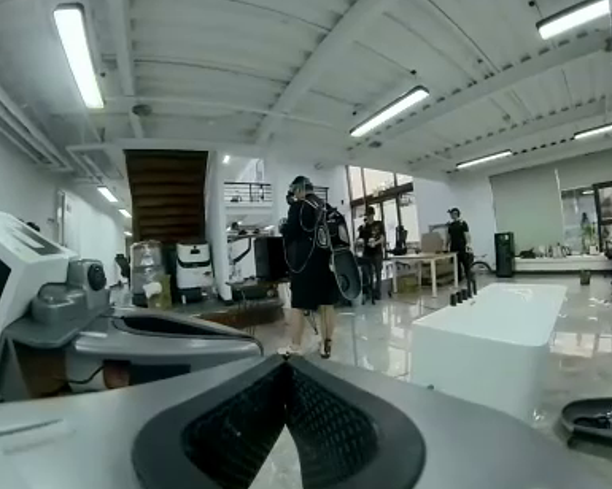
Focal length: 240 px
- Roughly how much farther back than pixel <280, 69> is pixel <387, 97>?
- Pixel <387, 97> is farther by 54cm.
- Pixel <151, 164> or pixel <131, 53>: which one is farther away from the camera?
- Pixel <151, 164> is the more distant one.
- What's the extra depth of pixel <412, 288> beyond pixel <406, 138>?
- 88cm.
- Is pixel <274, 92> less than 100cm out from the lens? Write 1 for yes and 0 for no.
- 0
- Estimate, in the real 3D scene, the distance from pixel <387, 97> to pixel <412, 288>.
- Around 366cm, point to point.
